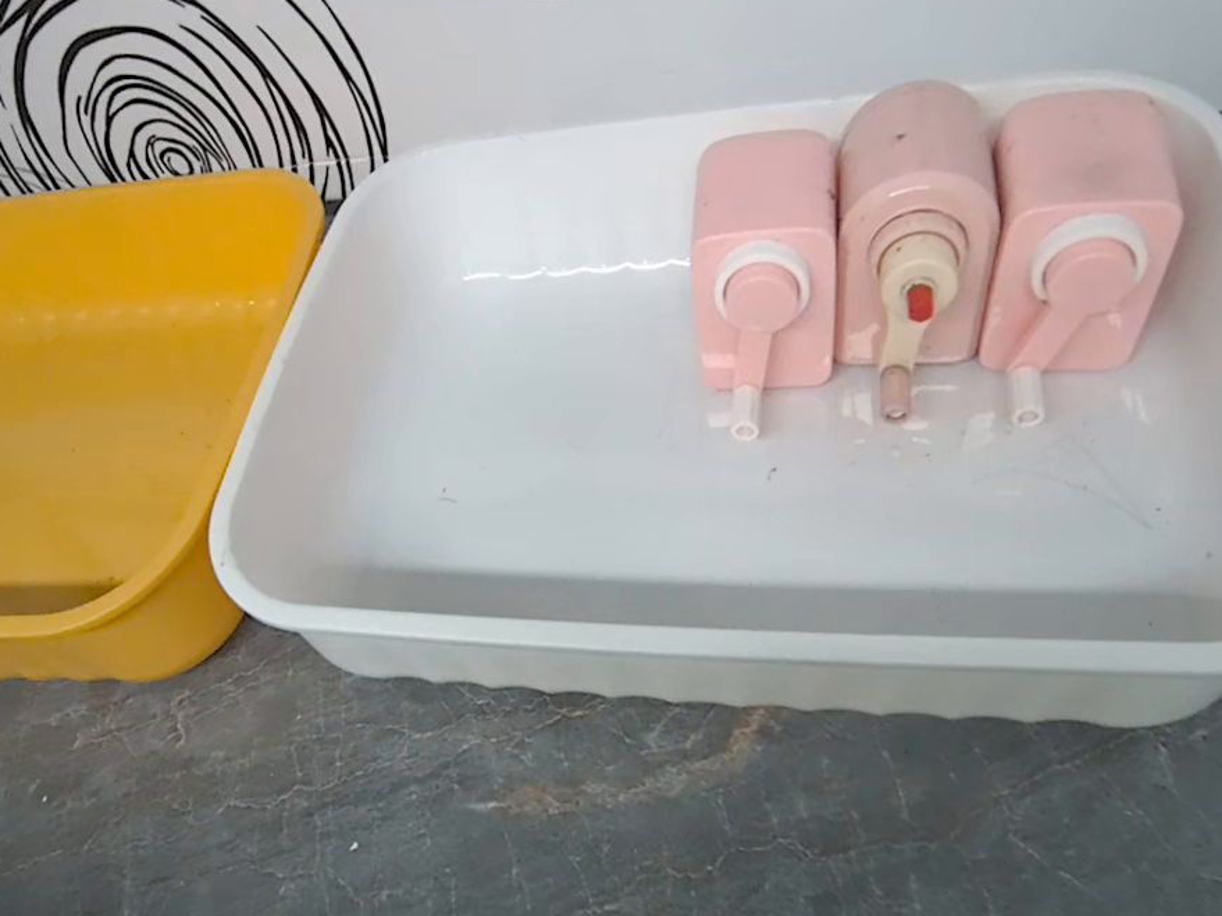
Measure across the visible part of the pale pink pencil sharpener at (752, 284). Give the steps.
Physical span ≈ 5.3 cm
Edge pixels: (693, 284), (836, 284)
Span in the image = 836 - 693 = 143 px
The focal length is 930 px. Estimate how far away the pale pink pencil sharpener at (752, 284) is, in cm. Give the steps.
Depth = focal length × physical span / span in the image = 930 × 5.3 / 143 = 34.5 cm
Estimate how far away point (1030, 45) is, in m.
0.461
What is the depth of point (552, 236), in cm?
44.9
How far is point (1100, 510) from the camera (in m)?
0.334
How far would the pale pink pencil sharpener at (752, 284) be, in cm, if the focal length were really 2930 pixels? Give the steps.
Depth = focal length × physical span / span in the image = 2930 × 5.3 / 143 = 108.6 cm
